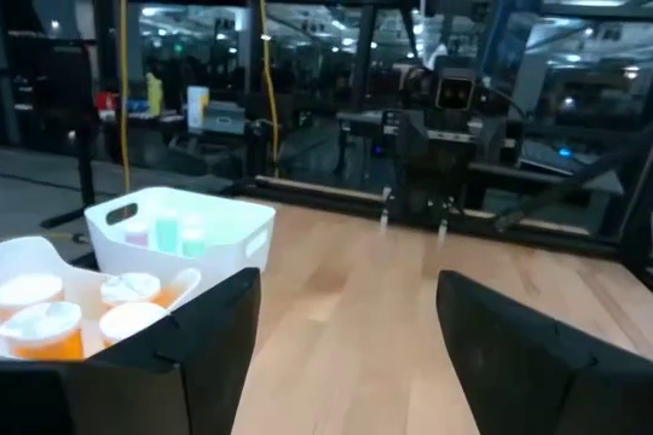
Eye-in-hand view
**left/right distance from the fingertips to the white cap at (131, 318)
Use cm. Use a full sentence.**
I need to move sideways to line up with the white cap at (131, 318), and the move is 14.6 cm to the left.

**Find the depth of the white cap at (131, 318). Use cm. Use a full sentence.**
The range from the camera to the white cap at (131, 318) is 28.6 cm.

**Operator here: in the gripper camera, should I jog up or down to aim at the white cap at (131, 318)? Use a full sentence.**
For pointing at the white cap at (131, 318), the required shift in the wrist image is down.

